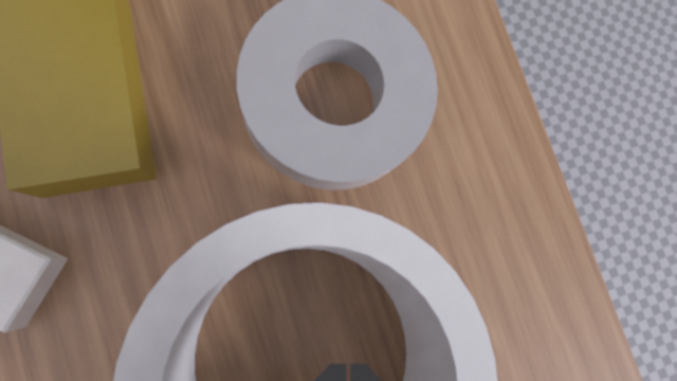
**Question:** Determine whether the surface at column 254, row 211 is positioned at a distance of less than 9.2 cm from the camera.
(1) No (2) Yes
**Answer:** 1

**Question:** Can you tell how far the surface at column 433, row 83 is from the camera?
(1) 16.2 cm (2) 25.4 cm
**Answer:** 1

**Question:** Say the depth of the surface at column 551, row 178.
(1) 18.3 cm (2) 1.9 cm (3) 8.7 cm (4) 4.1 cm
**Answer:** 1

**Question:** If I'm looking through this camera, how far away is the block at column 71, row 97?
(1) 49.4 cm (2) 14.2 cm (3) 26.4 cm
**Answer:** 2

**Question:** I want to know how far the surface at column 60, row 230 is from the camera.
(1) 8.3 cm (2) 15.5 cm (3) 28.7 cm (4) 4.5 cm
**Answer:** 2

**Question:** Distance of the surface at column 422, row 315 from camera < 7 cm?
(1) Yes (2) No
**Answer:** 2

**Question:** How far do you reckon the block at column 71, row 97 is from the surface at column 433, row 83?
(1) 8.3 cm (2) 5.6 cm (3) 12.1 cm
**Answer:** 3

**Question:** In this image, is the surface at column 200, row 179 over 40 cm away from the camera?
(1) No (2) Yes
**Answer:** 1

